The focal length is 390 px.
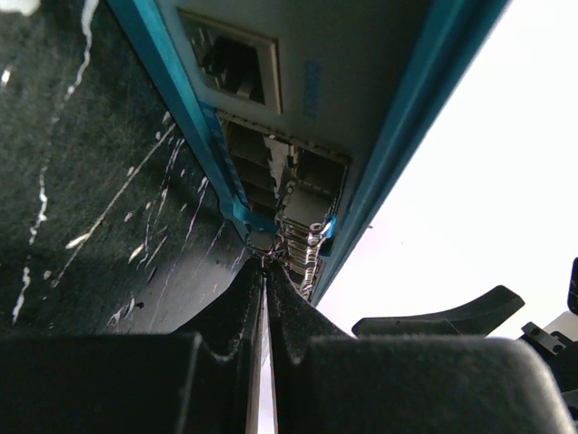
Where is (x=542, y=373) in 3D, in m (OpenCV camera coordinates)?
(0.021, 0.013, 0.034)

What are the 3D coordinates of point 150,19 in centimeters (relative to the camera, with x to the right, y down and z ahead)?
(-1.8, -2.6, 5.1)

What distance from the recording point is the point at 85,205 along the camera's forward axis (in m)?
0.061

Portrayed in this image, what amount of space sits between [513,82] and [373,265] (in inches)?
14.92

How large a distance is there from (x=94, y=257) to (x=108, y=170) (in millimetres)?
17

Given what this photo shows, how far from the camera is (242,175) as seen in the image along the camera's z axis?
0.313 ft

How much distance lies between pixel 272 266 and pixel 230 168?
0.046m

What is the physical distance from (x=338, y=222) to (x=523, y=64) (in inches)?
25.35

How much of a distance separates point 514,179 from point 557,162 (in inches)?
3.26

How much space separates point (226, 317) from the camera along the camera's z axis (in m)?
0.088

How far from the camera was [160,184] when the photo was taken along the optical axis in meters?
0.082

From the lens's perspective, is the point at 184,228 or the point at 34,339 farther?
the point at 184,228

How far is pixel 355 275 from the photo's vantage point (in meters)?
0.752

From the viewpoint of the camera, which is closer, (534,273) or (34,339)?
(34,339)

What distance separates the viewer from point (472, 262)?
74.1cm

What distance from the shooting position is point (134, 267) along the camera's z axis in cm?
8.5

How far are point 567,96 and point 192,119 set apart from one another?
739mm

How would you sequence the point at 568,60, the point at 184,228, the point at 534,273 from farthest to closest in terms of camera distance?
the point at 534,273 → the point at 568,60 → the point at 184,228

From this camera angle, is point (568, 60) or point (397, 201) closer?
point (568, 60)

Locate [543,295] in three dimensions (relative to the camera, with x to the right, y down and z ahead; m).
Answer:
(0.461, 0.142, 0.726)

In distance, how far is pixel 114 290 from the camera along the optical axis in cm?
8.1

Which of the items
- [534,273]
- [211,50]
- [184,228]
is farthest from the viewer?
[534,273]

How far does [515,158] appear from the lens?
29.71 inches
